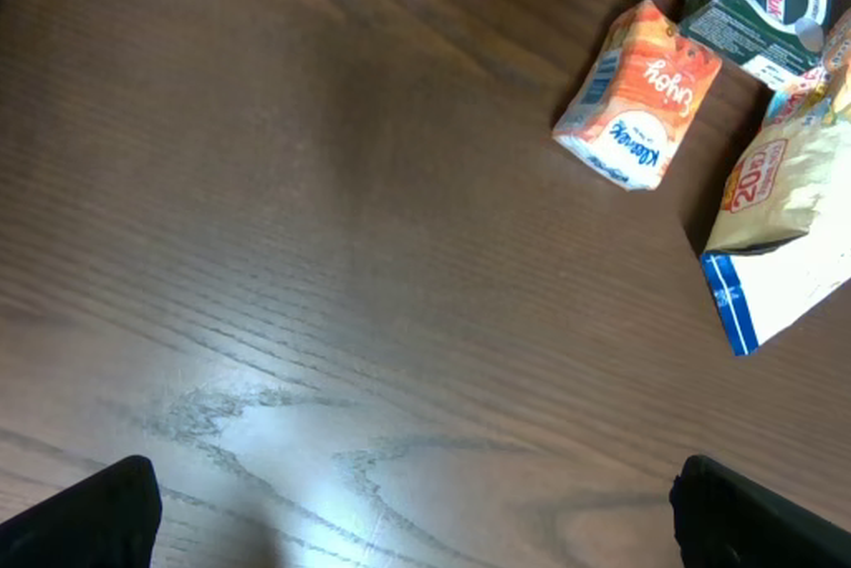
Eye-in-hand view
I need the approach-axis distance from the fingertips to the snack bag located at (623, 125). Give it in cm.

It's 18.6 cm.

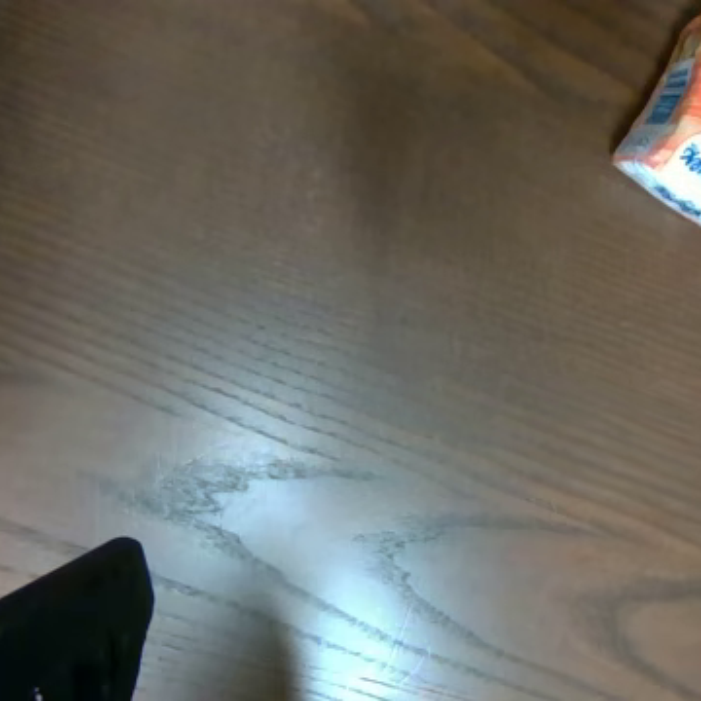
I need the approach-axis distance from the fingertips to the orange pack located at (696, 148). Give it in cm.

It's 18.6 cm.

